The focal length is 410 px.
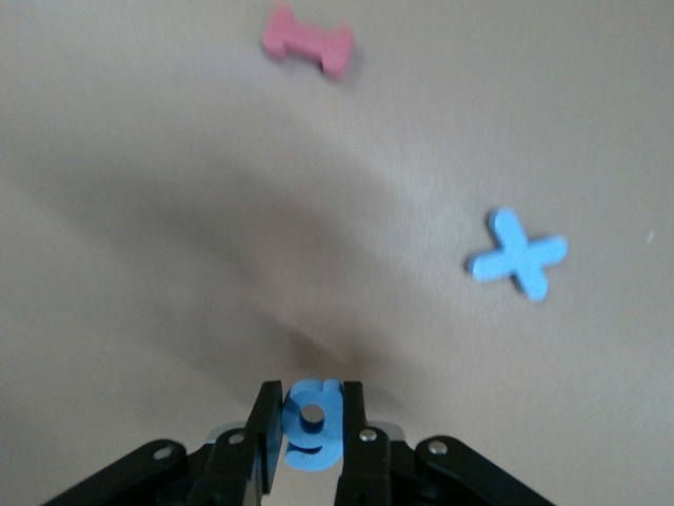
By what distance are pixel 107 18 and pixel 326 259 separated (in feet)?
0.396

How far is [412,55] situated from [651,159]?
10.1 centimetres

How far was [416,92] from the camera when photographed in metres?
0.154

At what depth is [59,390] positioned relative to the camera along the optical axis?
16.6 cm

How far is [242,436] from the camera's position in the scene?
0.117 metres

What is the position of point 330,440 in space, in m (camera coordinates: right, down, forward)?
(-0.003, 0.066, 0.144)

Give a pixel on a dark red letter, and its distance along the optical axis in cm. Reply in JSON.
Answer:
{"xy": [309, 43], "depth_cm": 14.5}

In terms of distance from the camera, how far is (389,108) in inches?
6.07

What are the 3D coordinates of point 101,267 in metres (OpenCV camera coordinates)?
(-0.094, 0.005, 0.160)

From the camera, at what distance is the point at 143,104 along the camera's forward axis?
0.502ft

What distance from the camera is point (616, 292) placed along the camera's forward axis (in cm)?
16.3

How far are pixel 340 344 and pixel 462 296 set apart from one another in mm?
53

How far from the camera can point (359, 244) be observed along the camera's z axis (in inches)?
6.30

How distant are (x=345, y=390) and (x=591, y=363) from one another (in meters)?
0.103

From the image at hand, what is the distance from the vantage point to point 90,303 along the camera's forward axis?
0.530 ft
